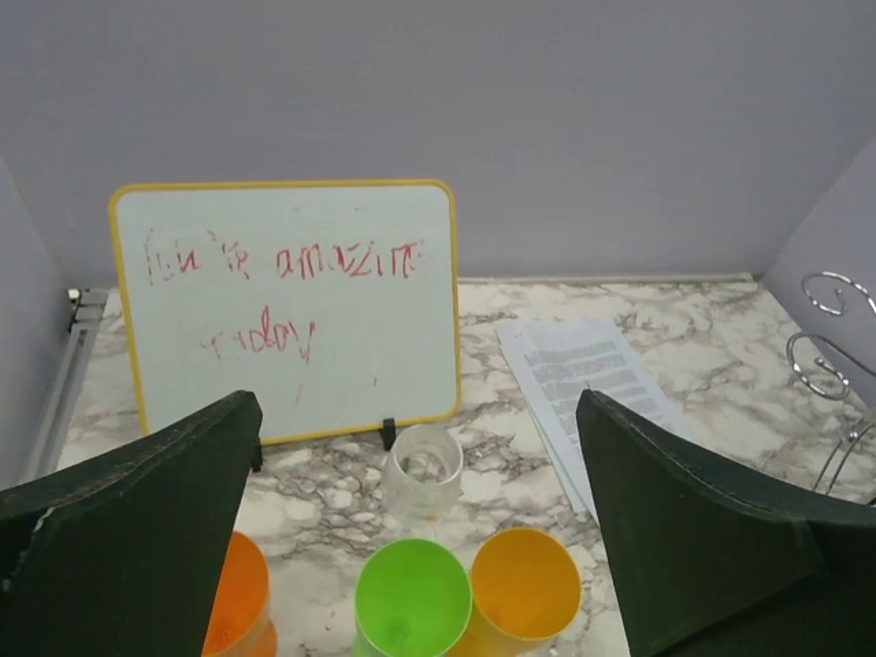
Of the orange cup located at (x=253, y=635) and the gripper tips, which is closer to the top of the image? The gripper tips are nearer the top of the image than the orange cup located at (x=253, y=635).
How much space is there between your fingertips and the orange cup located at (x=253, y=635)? 30.8 cm from the fingertips.
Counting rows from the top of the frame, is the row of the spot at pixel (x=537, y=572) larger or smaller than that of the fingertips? The row number is larger for the spot at pixel (x=537, y=572).
